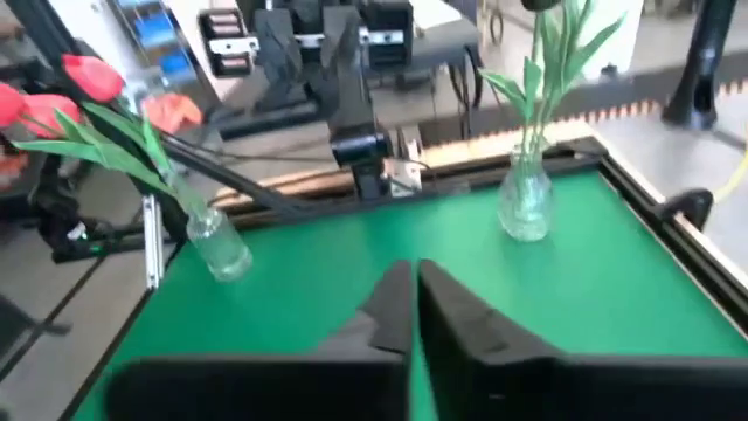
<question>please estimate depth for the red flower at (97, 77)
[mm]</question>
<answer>about 373 mm</answer>
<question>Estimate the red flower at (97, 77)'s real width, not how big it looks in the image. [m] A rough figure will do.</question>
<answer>about 0.03 m</answer>
